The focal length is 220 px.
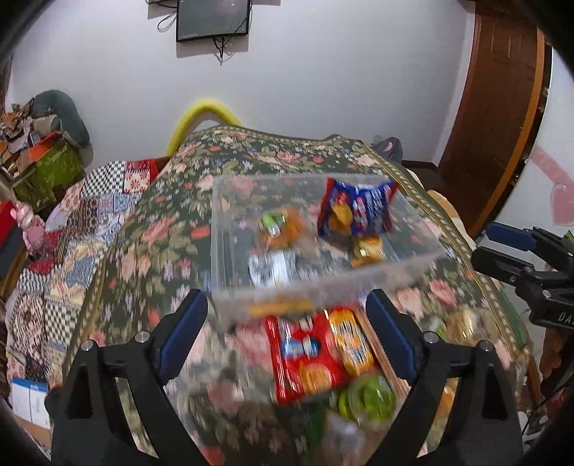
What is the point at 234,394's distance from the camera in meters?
0.160

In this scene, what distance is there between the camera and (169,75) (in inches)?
35.56

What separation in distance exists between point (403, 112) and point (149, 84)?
186.4cm

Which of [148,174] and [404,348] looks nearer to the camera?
[404,348]

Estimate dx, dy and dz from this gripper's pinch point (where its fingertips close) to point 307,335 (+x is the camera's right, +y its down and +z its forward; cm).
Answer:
(1.9, 6.0, 5.3)

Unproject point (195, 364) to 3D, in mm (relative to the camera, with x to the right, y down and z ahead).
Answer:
(-91, 131, 175)

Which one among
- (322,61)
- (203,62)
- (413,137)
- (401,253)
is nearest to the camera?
(401,253)

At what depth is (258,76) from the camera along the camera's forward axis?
107.6 cm

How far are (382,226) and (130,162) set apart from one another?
0.871m

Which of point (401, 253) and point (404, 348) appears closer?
point (404, 348)

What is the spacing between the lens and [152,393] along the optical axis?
0.042 meters

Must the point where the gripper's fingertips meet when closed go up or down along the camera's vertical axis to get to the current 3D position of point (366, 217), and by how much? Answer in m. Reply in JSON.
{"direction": "up", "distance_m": 0.052}

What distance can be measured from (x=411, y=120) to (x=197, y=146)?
1818 mm

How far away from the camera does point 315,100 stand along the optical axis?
4.171 feet

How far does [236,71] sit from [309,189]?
1.184 meters

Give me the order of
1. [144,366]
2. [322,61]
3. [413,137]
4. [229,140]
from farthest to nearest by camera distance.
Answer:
[413,137] > [322,61] > [229,140] > [144,366]

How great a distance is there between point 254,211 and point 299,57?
1.265 metres

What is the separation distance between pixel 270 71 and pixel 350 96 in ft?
1.925

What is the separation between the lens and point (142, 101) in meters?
0.947

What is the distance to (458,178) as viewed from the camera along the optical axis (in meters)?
1.592

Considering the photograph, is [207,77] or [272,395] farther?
[207,77]

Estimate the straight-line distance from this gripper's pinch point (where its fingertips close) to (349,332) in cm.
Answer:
10.4

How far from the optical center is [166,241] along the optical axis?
0.889 ft

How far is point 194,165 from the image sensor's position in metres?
0.433

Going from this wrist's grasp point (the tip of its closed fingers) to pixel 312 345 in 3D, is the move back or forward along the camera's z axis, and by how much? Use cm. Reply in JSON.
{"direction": "forward", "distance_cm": 4.8}

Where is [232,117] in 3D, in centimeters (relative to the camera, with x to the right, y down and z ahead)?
(-34.5, -71.6, 122.0)

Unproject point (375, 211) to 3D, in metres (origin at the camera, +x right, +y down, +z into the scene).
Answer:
(0.106, -0.024, 0.250)
